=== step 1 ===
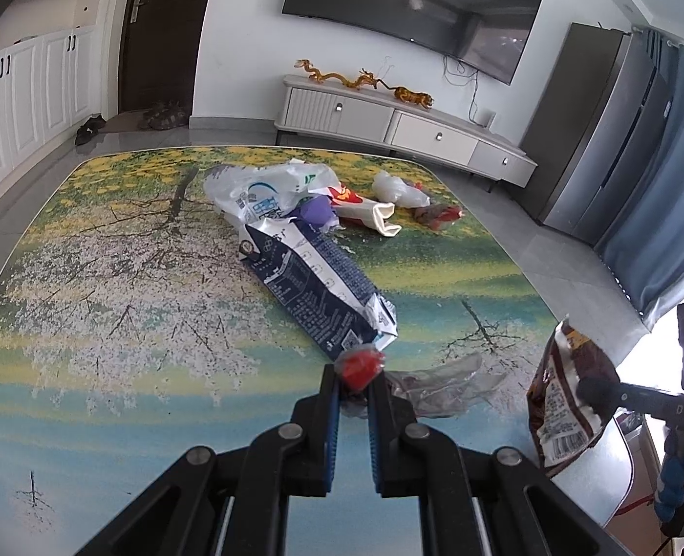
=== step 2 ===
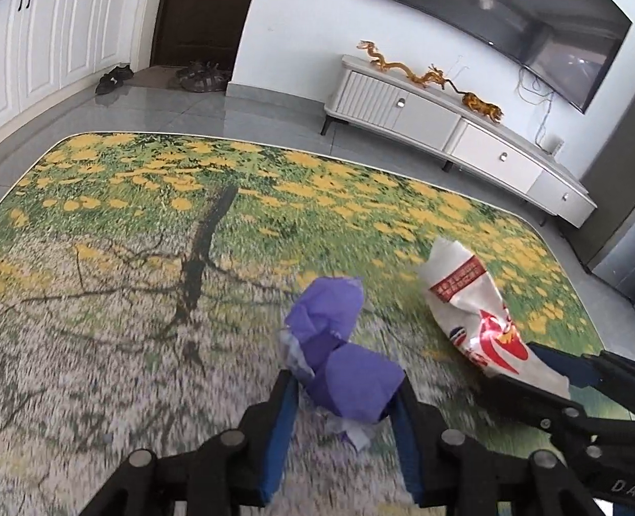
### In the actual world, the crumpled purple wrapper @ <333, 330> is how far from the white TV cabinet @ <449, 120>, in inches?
62.3

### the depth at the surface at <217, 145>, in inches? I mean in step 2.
10.8

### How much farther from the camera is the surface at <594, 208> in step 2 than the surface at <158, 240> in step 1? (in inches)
49.3

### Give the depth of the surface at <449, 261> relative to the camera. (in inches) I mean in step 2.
6.6

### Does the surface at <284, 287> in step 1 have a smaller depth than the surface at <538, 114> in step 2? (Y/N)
Y

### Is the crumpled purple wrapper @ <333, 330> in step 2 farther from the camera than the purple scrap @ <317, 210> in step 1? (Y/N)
N

